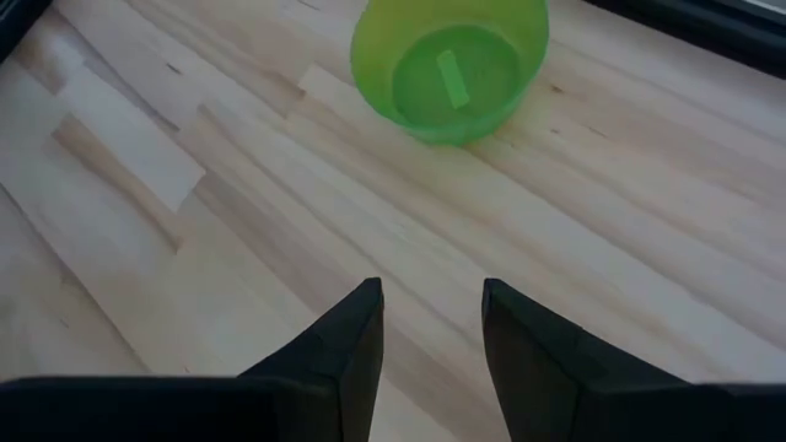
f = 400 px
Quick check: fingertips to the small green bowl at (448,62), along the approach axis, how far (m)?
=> 0.209
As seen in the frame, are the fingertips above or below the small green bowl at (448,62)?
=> below
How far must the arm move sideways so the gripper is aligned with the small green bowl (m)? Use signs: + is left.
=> -0.027
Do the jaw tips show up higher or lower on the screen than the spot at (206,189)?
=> lower
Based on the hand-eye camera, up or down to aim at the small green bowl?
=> up
